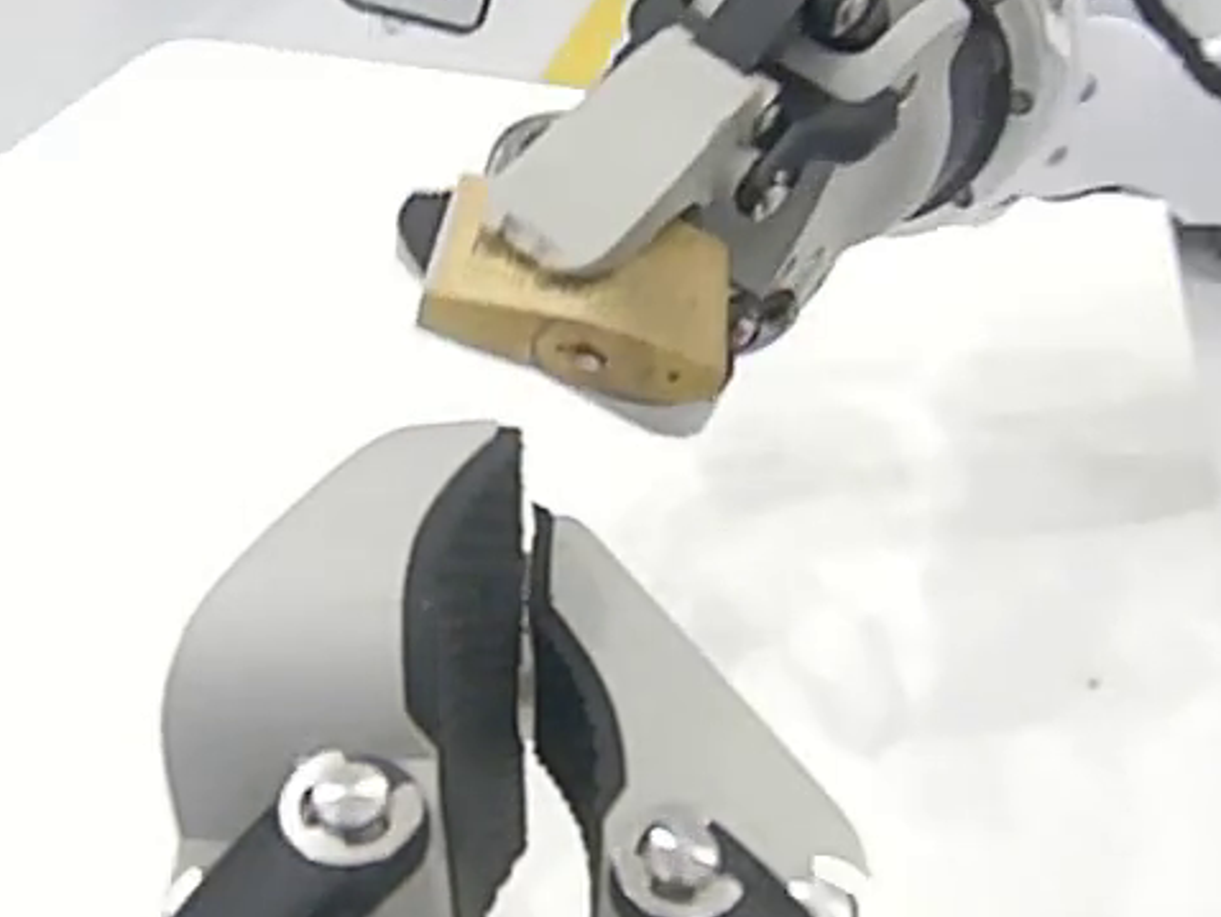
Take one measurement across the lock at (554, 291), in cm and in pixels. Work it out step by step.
Real size ≈ 4.5 cm
Opposite edges: (432, 261), (732, 336)
Size in pixels = √((732 - 432)² + (336 - 261)²) = 309 px
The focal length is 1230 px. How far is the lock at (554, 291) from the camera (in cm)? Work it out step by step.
Distance from the camera = focal length · real size / size in pixels = 1230 · 4.5 / 309 = 17.9 cm
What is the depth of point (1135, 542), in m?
0.444
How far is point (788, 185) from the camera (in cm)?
21.2
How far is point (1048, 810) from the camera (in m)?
0.357
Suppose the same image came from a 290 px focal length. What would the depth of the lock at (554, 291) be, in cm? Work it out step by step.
Distance from the camera = focal length · real size / size in pixels = 290 · 4.5 / 309 = 4.2 cm
